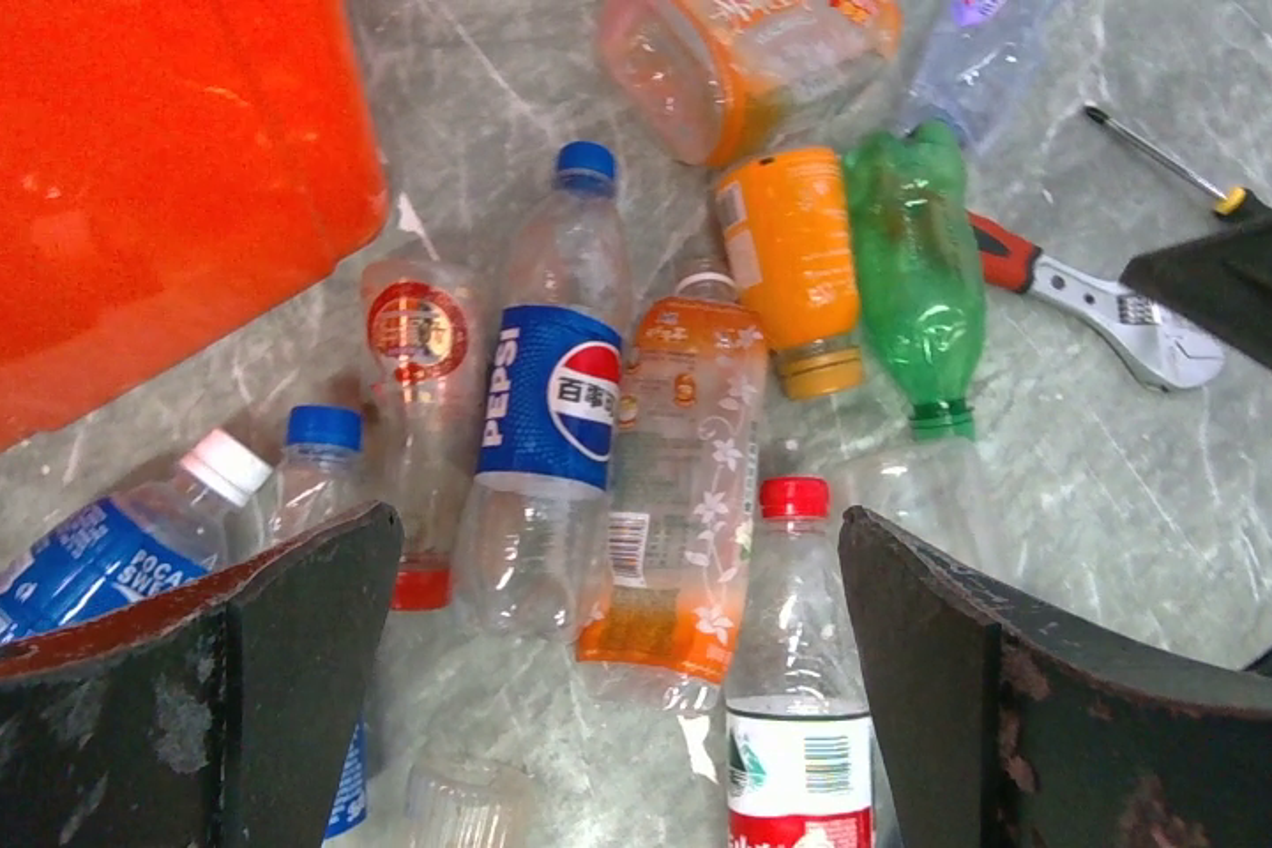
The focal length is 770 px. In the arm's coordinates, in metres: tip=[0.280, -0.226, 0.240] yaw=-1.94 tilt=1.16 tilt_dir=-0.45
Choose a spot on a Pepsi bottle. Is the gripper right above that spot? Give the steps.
Pepsi bottle: at (546, 398)
Going straight down, the gripper lands at: (560, 578)
Offset right in the picture ~ -0.009 m
Offset up in the picture ~ 0.074 m
Picture right, in the arm's axes = (cos(yaw), sin(yaw)) = (cos(-1.94), sin(-1.94)) = (-0.361, -0.933)
Picture up, in the arm's axes = (-sin(yaw), cos(yaw)) = (0.933, -0.361)
Move = offset right * picture right + offset up * picture up = -0.009 * (-0.361, -0.933) + 0.074 * (0.933, -0.361) = (0.072, -0.018) m
Target = tip + move = (0.280, -0.226) + (0.072, -0.018) = (0.352, -0.244) m
Length of the move = sqrt(0.072**2 + (-0.018)**2) = 0.074 m
Lined up (within 0.02 m)? 0.074 >= 0.02, so no
